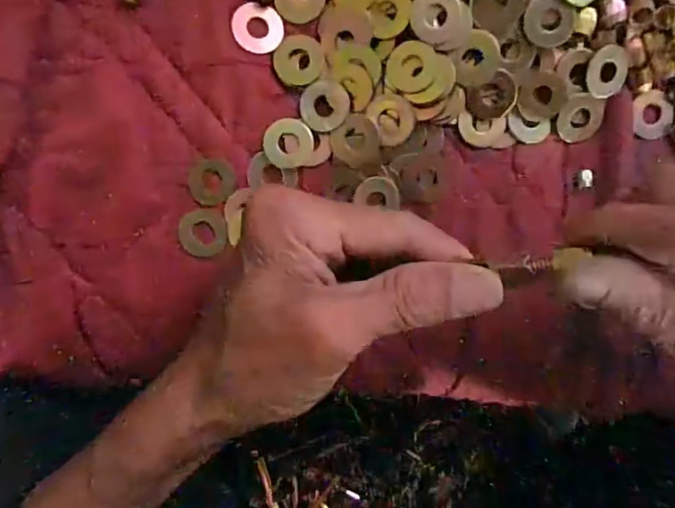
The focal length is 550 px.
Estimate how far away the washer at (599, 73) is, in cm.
27.5
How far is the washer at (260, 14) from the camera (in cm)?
26.5
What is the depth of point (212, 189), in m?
0.27
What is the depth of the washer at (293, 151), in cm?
27.3
